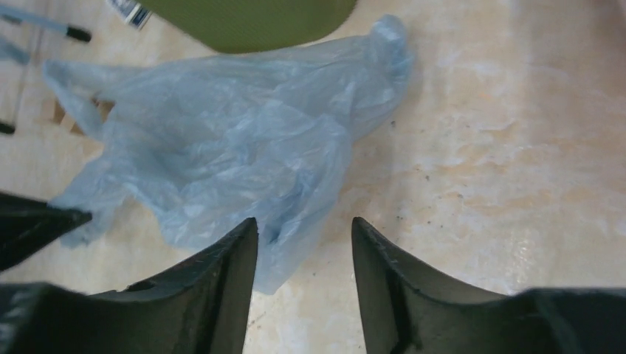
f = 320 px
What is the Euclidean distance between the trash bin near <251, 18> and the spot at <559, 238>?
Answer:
around 302 mm
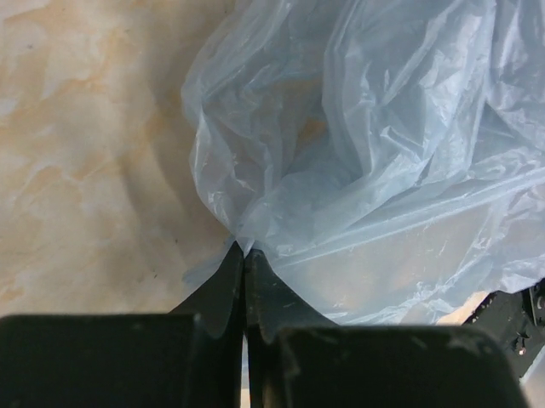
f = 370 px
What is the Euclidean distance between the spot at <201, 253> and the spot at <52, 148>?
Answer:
around 80 mm
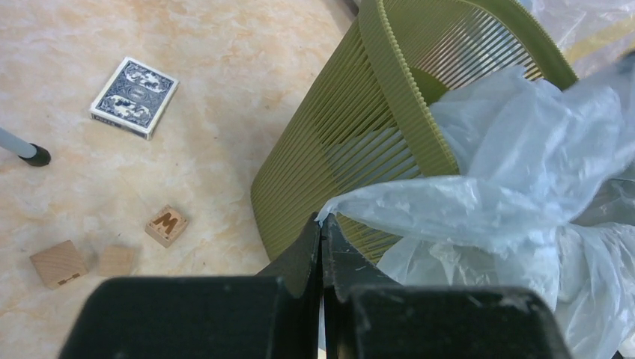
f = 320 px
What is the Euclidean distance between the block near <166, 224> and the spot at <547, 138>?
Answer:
around 329 mm
